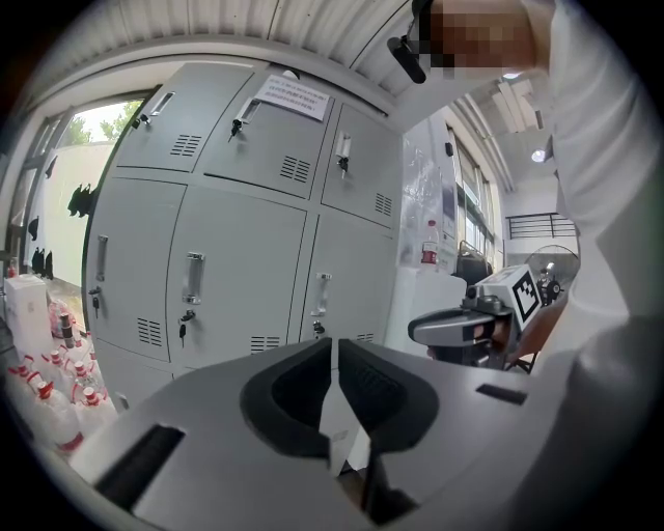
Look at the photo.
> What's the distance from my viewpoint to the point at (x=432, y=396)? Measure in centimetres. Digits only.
4.1
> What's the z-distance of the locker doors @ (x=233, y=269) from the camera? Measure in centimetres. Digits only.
30.6
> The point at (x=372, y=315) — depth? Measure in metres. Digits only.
0.468
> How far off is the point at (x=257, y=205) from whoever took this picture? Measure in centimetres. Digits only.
32.3
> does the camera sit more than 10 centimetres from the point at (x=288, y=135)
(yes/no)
Yes
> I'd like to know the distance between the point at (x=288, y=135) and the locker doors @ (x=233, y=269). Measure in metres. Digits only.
0.372
